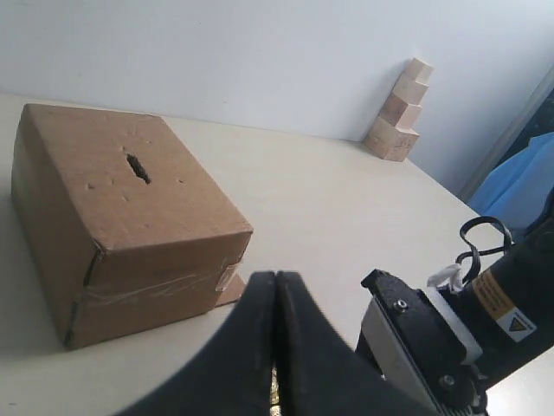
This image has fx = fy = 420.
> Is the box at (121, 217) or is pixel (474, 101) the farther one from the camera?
Pixel (474, 101) is farther.
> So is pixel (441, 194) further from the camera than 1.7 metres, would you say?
No.
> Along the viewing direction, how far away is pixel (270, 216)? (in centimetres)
59.6 centimetres.
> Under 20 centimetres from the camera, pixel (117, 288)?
No.
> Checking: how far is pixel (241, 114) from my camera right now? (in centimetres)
Depth: 81.6 centimetres.
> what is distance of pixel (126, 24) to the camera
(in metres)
Around 0.607 metres.
